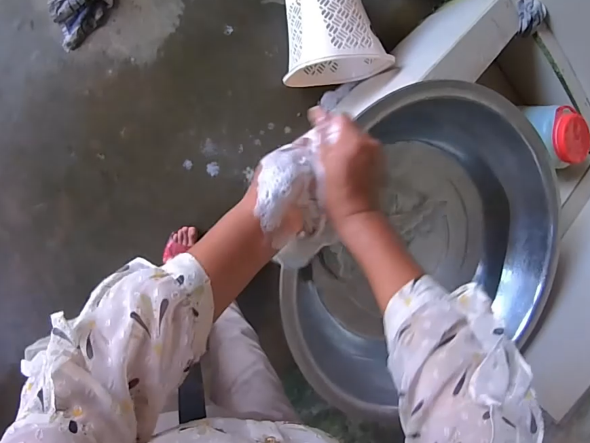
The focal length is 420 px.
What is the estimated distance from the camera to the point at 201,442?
262 millimetres

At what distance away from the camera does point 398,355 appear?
35.7cm

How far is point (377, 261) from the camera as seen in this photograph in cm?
40.6

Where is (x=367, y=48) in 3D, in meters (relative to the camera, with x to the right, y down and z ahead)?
(0.183, -0.421, 0.952)

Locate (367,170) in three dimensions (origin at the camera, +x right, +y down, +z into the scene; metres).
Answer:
(0.071, -0.050, 0.405)

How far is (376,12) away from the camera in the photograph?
120.3 centimetres

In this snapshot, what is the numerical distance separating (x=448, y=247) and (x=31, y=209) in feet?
3.730

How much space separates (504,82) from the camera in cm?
110.3

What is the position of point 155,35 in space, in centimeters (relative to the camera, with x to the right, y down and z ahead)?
(-37.2, -52.0, 103.0)

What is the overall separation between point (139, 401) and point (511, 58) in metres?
1.222

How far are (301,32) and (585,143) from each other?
83.2cm

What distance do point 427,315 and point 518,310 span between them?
677mm

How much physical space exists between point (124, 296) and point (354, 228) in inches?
8.90

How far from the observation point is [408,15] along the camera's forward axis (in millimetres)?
1226

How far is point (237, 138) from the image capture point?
1.164 meters

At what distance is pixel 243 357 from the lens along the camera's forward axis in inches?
29.62

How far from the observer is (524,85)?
1.068m
